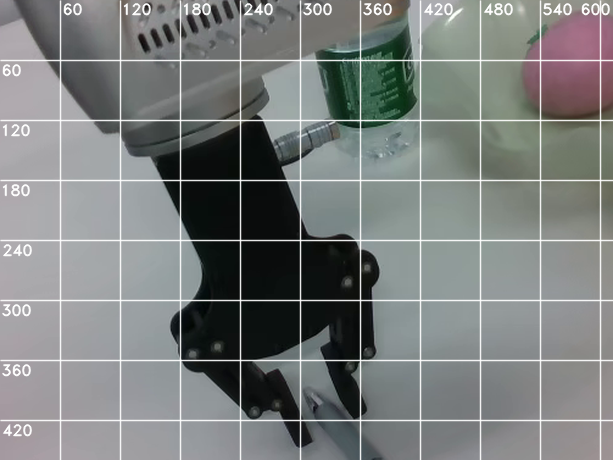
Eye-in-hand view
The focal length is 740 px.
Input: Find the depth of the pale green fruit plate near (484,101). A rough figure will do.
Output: Approx. 49 centimetres.
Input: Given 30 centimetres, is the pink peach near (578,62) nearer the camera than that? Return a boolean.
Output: False
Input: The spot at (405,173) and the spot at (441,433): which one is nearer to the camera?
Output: The spot at (441,433).
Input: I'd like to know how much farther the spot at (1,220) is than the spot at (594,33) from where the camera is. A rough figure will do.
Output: Approx. 9 centimetres.
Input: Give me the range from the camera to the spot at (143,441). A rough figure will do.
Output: Approx. 36 centimetres.
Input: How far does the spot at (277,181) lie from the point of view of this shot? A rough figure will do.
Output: Approx. 24 centimetres.
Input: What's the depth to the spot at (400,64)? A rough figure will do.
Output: Approx. 44 centimetres.
